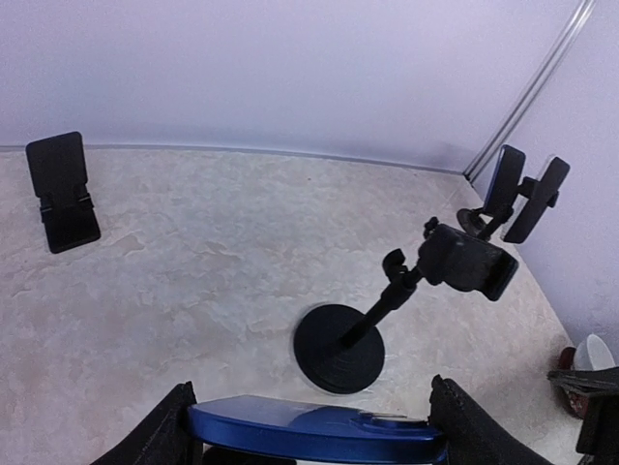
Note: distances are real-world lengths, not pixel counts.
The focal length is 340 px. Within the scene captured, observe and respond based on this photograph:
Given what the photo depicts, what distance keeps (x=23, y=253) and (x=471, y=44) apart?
807mm

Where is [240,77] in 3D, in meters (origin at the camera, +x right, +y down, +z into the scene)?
(-0.111, -0.244, 0.494)

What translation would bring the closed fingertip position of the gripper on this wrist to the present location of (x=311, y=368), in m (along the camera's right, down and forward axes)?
(0.000, 0.094, 0.253)

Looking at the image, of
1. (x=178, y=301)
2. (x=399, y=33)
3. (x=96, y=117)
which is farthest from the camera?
(x=399, y=33)

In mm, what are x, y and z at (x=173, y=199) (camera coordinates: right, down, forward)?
(-191, -47, 450)

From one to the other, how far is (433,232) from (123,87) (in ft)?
1.568

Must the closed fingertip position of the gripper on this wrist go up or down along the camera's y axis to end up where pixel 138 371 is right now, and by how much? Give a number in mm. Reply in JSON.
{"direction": "down", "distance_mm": 86}

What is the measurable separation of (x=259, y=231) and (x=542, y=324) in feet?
1.872

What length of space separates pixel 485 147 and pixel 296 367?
2.535 ft

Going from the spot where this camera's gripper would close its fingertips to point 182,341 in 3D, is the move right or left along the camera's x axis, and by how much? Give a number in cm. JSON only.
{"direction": "left", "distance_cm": 13.6}

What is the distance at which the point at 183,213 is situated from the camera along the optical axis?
44.1 centimetres

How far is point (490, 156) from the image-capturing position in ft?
2.698

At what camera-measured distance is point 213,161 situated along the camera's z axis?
53.0 centimetres

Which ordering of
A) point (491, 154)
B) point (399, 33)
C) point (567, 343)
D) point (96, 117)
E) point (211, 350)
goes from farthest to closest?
point (491, 154) > point (567, 343) > point (399, 33) > point (96, 117) > point (211, 350)

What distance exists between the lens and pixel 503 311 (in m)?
0.539

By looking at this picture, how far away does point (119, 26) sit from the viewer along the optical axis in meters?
0.359

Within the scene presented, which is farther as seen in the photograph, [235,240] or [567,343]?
[567,343]

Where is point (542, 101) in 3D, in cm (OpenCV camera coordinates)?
(57.8, -32.9, 67.4)

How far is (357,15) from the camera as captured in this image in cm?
46.1

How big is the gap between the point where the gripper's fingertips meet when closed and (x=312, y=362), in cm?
27.2

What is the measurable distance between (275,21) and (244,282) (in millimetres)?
371

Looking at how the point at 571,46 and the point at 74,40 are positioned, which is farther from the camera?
the point at 571,46

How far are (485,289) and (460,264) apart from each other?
38mm

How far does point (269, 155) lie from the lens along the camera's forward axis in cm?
59.0

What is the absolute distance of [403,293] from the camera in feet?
0.932

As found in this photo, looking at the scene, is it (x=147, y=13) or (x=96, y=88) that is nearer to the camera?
(x=147, y=13)

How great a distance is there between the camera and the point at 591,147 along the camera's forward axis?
0.569 meters
